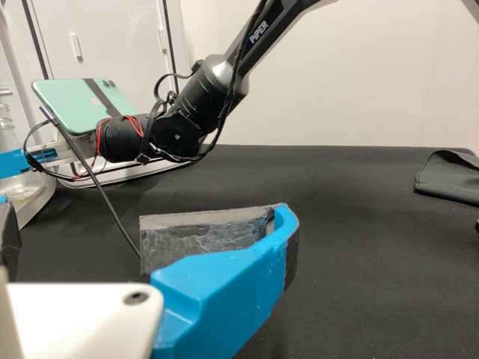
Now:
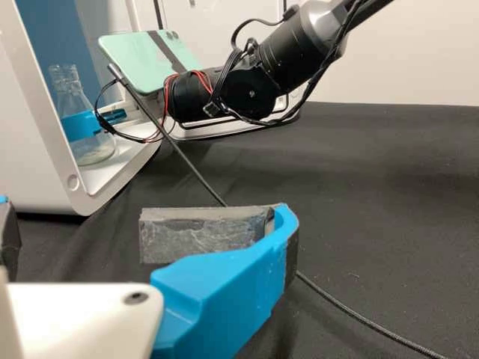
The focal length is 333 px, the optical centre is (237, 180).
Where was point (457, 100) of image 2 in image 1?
[332, 138]
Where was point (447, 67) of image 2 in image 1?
[319, 112]
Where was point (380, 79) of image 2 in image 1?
[269, 123]
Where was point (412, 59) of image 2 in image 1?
[292, 106]
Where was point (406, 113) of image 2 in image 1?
[293, 151]
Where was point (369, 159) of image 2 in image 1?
[258, 195]
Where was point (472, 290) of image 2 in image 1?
[328, 306]
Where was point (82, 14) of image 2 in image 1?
out of view
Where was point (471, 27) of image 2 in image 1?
[332, 79]
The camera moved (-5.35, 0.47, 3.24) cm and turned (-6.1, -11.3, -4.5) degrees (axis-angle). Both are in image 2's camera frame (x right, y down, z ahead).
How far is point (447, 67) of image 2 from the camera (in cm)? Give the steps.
In image 1: (319, 112)
Lens distortion: too large to triangulate
Depth by eye ≈ 60.0 cm
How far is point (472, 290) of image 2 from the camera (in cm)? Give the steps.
In image 1: (328, 306)
Lens distortion: too large to triangulate
Depth by eye ≈ 28.8 cm
